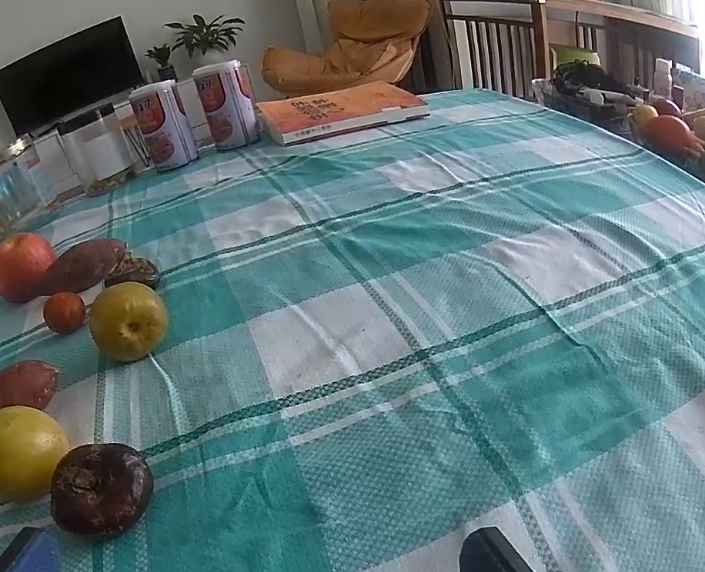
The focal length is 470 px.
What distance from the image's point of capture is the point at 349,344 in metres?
0.256

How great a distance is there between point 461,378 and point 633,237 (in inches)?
8.57

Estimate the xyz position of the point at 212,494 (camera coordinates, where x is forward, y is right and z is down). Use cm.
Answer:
(18.4, -6.0, 9.0)

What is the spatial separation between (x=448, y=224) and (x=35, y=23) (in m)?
3.007

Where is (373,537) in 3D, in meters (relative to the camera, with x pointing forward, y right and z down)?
(0.163, 0.011, 0.095)

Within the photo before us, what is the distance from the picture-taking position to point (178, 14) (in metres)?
2.431

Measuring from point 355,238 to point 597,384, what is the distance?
0.202 metres

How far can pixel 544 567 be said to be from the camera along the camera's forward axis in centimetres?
14.4

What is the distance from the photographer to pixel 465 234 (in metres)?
0.345

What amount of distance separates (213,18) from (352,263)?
2.872m

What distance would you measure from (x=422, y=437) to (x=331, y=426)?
0.044m

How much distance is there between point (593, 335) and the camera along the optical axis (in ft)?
0.800

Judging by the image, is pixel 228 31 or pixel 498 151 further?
pixel 228 31

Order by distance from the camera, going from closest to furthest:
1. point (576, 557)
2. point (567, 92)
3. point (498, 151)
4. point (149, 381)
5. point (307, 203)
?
point (576, 557) → point (149, 381) → point (307, 203) → point (498, 151) → point (567, 92)

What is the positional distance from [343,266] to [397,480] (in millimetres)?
173

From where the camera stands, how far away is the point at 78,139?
53.8 cm

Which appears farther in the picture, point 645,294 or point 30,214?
point 30,214

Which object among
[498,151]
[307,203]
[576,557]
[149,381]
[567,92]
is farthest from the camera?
[567,92]

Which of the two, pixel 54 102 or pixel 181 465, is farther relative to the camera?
pixel 54 102

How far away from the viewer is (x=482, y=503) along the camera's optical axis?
0.170 meters

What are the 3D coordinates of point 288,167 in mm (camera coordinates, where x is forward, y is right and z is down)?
(510, -66, -132)

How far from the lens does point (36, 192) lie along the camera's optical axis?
1.725ft

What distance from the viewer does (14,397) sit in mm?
209
